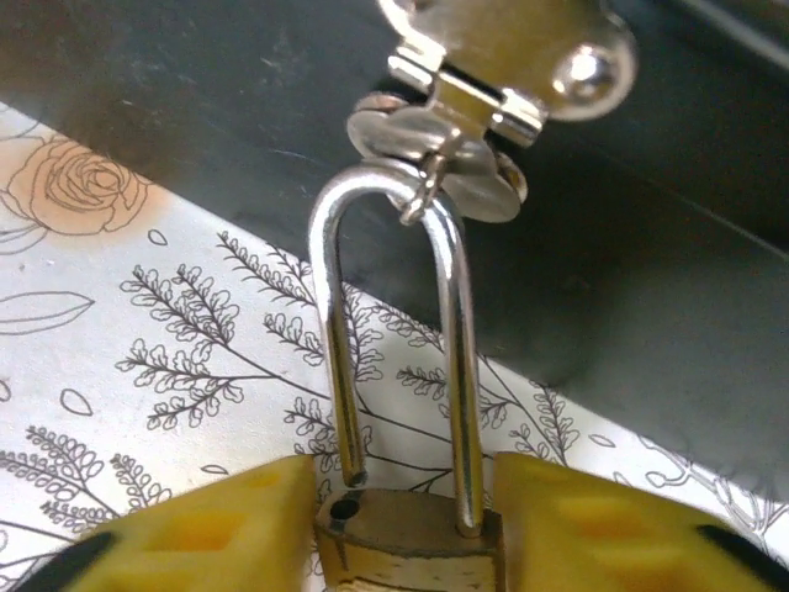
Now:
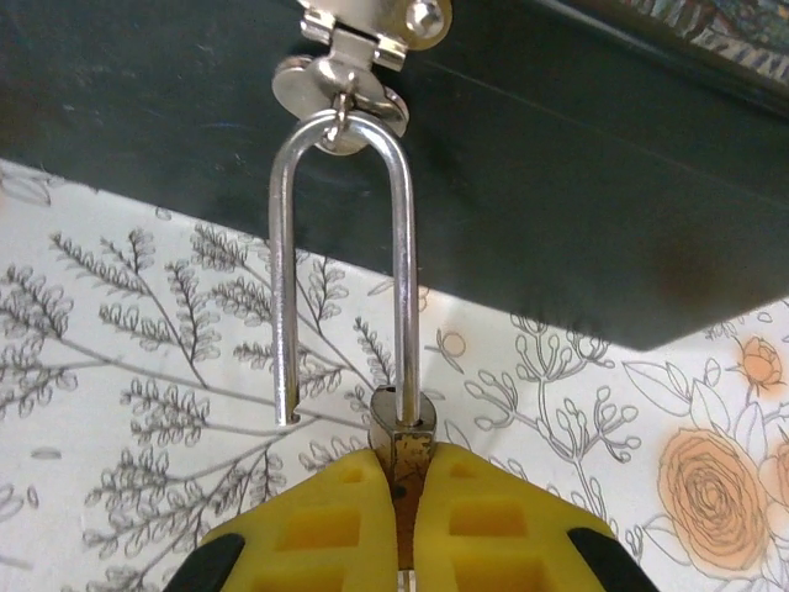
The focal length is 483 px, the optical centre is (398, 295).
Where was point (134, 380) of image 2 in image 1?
[298, 398]
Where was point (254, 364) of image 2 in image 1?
[417, 390]
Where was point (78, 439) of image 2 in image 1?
[244, 457]
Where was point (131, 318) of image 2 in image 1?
[295, 330]
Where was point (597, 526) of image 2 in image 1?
on the gripper
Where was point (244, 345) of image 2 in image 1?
[408, 369]
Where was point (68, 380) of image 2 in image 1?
[234, 392]
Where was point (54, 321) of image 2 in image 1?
[221, 327]
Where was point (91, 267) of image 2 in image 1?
[256, 270]
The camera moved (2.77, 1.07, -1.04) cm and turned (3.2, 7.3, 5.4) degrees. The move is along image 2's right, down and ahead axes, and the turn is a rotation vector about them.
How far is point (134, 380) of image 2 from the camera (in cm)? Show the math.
Same point in image 1: (298, 398)
Lens distortion: small
With the camera's turn undone = (298, 398) rotated by (-3.2, -7.3, -5.4) degrees = (242, 443)
Parallax in x = 242 − 134 = 108 px
Pixels from centre = 242 − 398 = -156 px
Depth = (focal length × move right − pixels from centre × move ahead) / parallax = (483 × 2.77 − (-156) × (-1.04)) / 108 = (1337.91 − 162.24) / 108 = 1175.67 / 108 = 10.9 cm
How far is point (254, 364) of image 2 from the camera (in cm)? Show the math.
Same point in image 1: (417, 390)
Lens distortion: small
With the camera's turn undone = (417, 390) rotated by (-3.2, -7.3, -5.4) degrees = (366, 419)
Parallax in x = 366 − 254 = 112 px
Pixels from centre = 366 − 398 = -32 px
Depth = (focal length × move right − pixels from centre × move ahead) / parallax = (483 × 2.77 − (-32) × (-1.04)) / 112 = (1337.91 − 33.28) / 112 = 1304.63 / 112 = 11.6 cm
